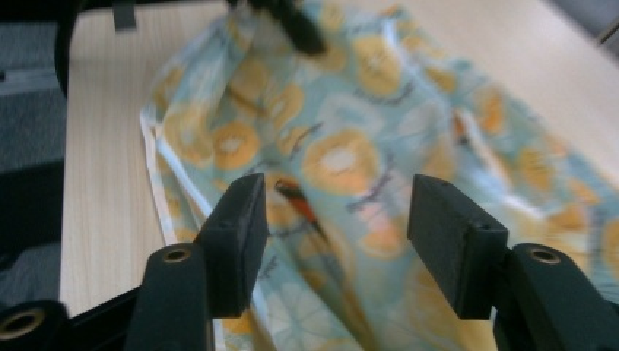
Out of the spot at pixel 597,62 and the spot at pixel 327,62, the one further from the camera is the spot at pixel 597,62.
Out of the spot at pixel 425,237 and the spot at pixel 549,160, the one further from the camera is the spot at pixel 549,160.
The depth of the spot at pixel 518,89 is 33.7 cm.
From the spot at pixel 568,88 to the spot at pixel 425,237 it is 37.5 cm.
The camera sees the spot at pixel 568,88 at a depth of 34.4 cm.
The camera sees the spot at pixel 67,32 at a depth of 30.5 cm.
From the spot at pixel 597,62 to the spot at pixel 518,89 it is 12.9 cm.
